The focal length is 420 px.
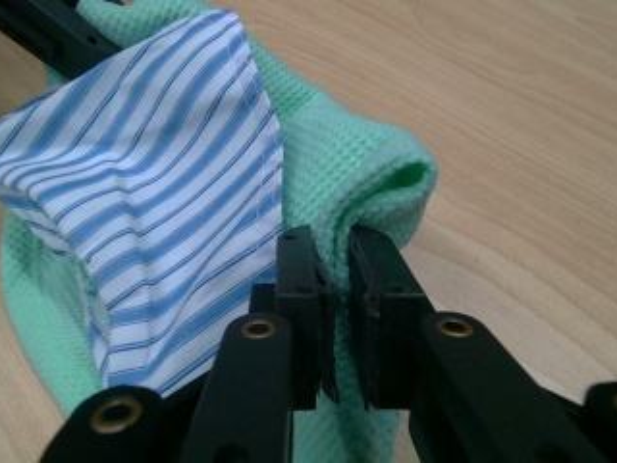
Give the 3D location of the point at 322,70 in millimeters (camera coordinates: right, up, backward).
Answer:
(7, 84, -219)

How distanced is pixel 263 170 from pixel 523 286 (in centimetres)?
11.1

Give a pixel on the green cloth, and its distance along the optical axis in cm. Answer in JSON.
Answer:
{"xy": [359, 164], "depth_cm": 9.5}

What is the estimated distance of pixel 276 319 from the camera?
68mm

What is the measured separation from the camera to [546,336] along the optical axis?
5.89 inches

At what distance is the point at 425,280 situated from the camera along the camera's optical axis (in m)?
0.159

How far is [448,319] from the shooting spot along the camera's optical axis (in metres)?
0.070

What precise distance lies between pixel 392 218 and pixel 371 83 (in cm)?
13.7

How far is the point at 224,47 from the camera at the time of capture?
11.6 cm

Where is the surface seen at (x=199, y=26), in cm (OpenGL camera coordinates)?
(-3.2, 5.9, -11.9)

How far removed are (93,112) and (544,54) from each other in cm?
22.8

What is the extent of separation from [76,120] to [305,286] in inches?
3.42

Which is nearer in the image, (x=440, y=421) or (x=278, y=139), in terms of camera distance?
(x=440, y=421)

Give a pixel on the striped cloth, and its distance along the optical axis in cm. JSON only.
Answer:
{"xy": [147, 182], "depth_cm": 12.1}

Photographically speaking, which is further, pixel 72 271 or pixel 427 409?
pixel 72 271

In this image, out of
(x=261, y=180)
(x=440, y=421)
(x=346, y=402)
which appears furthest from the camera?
(x=261, y=180)

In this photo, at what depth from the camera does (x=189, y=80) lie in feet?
0.375

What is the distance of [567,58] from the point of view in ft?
0.748

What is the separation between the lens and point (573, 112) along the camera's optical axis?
207 millimetres
